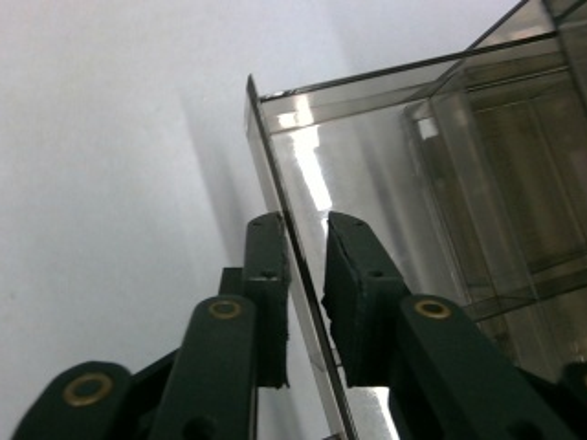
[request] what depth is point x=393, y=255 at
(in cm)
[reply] about 16.8 centimeters
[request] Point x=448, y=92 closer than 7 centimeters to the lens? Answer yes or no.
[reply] no
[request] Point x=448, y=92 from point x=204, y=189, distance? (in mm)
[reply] about 99 millimeters
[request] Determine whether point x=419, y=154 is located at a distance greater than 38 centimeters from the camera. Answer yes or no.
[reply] no
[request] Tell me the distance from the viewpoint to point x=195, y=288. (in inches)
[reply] about 5.8 inches
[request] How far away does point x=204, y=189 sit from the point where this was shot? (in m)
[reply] about 0.154 meters
